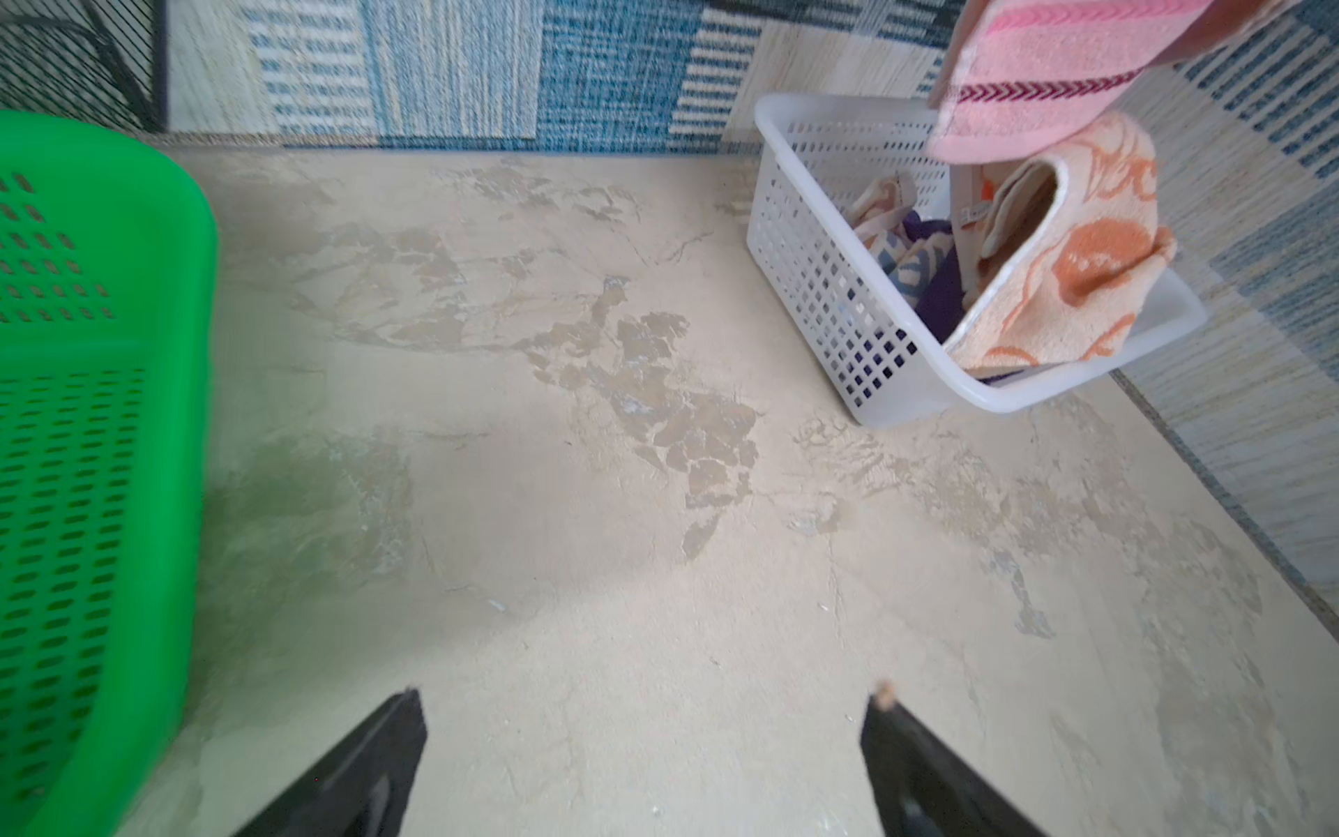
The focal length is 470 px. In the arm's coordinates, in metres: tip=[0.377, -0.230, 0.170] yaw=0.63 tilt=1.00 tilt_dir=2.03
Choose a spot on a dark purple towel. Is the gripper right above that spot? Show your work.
Dark purple towel: at (939, 290)
Spot straight below the gripper: (552, 682)
Error right in the image: about 0.241 m
Error up in the image: about 0.223 m
Image right, in the arm's axes = (cos(yaw), sin(yaw)) = (cos(0.63), sin(0.63)) = (0.808, 0.589)
Image up, in the arm's axes = (-sin(yaw), cos(yaw)) = (-0.589, 0.808)
Move = error right * image right + error up * image up = 0.241 * (0.808, 0.589) + 0.223 * (-0.589, 0.808) = (0.063, 0.322) m
New position = tip + move = (0.377, -0.230) + (0.063, 0.322) = (0.440, 0.092) m
Distance to move = sqrt(0.063^2 + 0.322^2) = 0.328 m
Lined up (within 0.02 m)? 0.328 >= 0.02, so no
